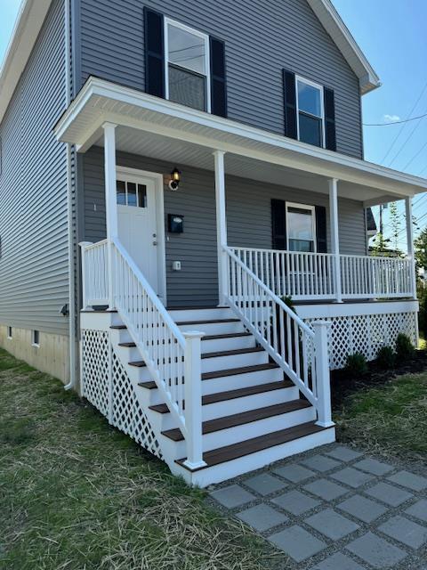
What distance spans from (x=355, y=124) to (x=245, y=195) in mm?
4143

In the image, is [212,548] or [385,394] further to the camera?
[385,394]

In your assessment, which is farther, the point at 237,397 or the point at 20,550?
the point at 237,397

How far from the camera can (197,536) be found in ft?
8.28

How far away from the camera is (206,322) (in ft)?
17.3

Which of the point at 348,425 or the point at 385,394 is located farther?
the point at 385,394

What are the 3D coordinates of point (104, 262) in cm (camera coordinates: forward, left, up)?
(498, 129, 27)

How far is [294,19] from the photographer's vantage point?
895 centimetres

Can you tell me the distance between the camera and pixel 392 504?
9.50 feet

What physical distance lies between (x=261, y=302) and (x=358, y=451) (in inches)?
77.9

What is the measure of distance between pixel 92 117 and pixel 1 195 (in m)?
7.22

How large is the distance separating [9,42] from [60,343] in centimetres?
595

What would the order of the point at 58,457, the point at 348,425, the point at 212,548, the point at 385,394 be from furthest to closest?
the point at 385,394
the point at 348,425
the point at 58,457
the point at 212,548

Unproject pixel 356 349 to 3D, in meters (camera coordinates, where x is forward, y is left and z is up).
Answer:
(7.63, -2.58, -1.17)

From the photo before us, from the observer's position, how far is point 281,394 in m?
4.47

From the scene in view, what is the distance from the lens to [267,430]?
397 cm

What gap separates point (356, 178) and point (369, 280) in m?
1.97

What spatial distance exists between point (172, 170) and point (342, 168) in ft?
9.95

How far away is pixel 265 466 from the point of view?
3607 millimetres

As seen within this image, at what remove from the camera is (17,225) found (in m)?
9.41

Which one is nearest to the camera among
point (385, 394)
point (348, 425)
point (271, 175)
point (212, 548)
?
point (212, 548)

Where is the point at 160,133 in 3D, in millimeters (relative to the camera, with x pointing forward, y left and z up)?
(5445, 683, 1958)

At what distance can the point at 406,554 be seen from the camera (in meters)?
2.34
